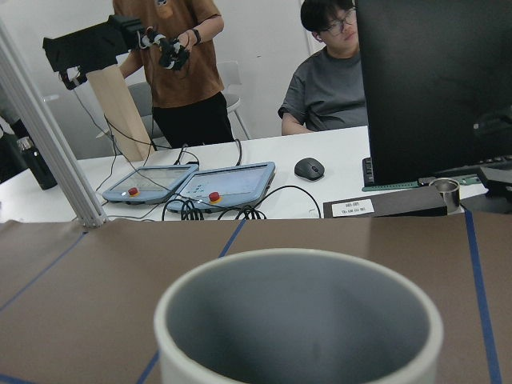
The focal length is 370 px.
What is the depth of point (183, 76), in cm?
176.6
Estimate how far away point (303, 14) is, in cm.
138.4
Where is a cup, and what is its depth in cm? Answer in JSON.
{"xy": [283, 316], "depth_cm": 15.4}
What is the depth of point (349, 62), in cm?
151.2
